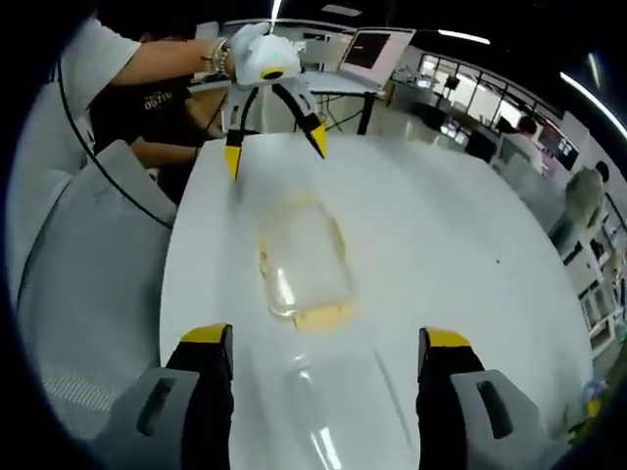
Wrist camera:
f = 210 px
Which one's further back, the container @ (304,259) or pixel (435,159)?
pixel (435,159)

Which is the closer of the two, the lid @ (328,402) or pixel (373,279)?
lid @ (328,402)

what's the real distance the lid @ (328,402) to pixel (435,159)
Answer in inches. Just the number.
27.5

depth of pixel (388,374)
Answer in inches. Just the number.
7.3

Tell me how far it is between pixel (311,373) and the container @ (304,259). Answer in inches. Just the number.
5.6

Identify the one closer to the camera: pixel (165,299) or pixel (365,121).
pixel (165,299)

How far back from the lens is pixel (311,373)? Answer in inches. Just the number.
7.1

quick q: pixel (443,337) under 2 inches from the cam? Write 1 for yes and 0 for no.
0

